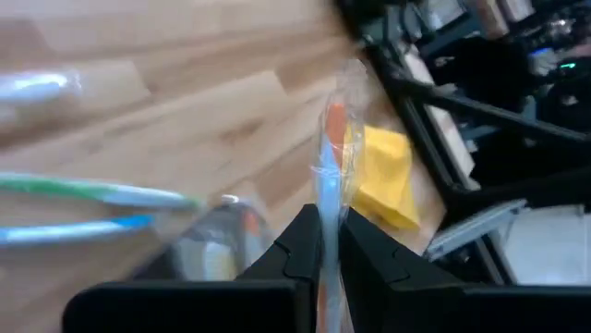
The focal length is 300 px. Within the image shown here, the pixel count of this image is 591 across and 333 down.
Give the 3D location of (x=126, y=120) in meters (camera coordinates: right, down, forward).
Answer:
(-0.138, -0.039, 0.241)

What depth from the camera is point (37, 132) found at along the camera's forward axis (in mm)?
202

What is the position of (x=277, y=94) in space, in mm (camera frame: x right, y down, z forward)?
(-24, -88, 355)

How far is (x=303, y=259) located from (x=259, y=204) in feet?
0.775

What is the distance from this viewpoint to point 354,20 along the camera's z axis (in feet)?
1.579

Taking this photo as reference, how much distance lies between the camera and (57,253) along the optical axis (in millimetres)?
191

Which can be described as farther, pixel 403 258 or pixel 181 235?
pixel 181 235

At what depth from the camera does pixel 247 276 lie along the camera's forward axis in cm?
6.0

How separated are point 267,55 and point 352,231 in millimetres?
325

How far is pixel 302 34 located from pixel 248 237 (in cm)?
29.1

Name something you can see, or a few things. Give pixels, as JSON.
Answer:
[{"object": "clear-wrapped toothbrush", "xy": [330, 158]}]

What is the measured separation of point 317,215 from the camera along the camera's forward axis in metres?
0.093

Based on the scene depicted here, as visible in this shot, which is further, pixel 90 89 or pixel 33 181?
pixel 90 89

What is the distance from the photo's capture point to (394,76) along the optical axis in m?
0.472

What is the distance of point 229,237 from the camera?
0.868ft

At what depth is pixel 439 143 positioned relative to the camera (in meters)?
0.500

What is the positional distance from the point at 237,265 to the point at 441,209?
1.274 feet

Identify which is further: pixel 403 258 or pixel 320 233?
pixel 320 233
